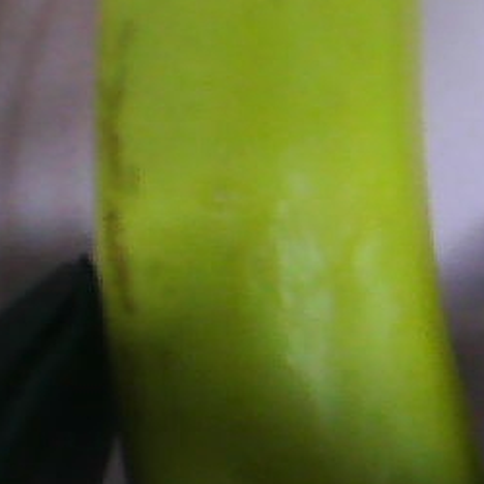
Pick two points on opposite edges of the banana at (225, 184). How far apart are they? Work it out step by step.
Real span ≈ 3.8 cm
Endpoints: (100, 205), (423, 153)
Span in pixels = √((423 − 100)² + (205 − 153)²) = 327 px
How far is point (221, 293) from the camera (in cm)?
10.0
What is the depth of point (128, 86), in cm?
10.5
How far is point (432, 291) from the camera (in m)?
0.109
